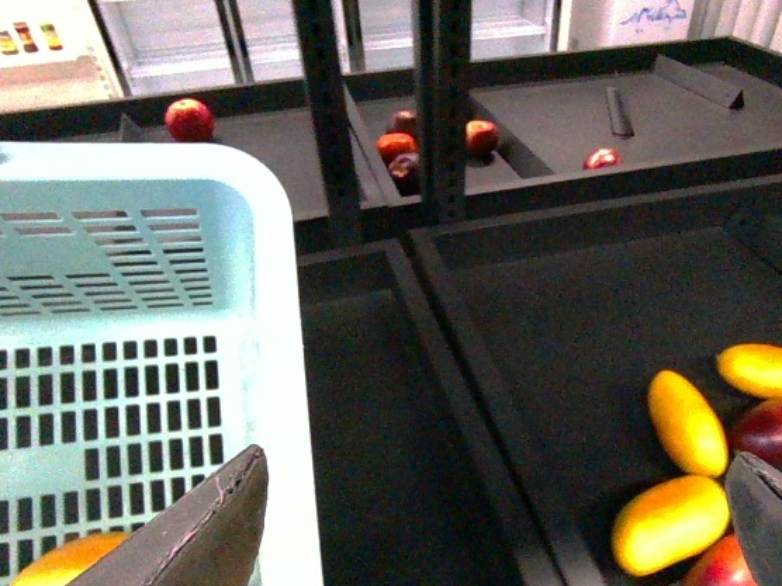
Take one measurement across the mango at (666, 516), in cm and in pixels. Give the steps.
Physical span ~ 6.3 cm
Endpoints: (653, 486), (684, 559)
Span in the image = sqrt((684 - 653)**2 + (559 - 486)**2) = 79 px
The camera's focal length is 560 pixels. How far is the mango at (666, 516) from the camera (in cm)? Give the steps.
Depth = focal length * physical span / span in the image = 560 * 6.3 / 79 = 44.7 cm
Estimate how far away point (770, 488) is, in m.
0.088
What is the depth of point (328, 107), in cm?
67.7
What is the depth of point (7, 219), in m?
0.268
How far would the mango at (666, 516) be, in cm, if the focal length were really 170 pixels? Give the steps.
Depth = focal length * physical span / span in the image = 170 * 6.3 / 79 = 13.6 cm
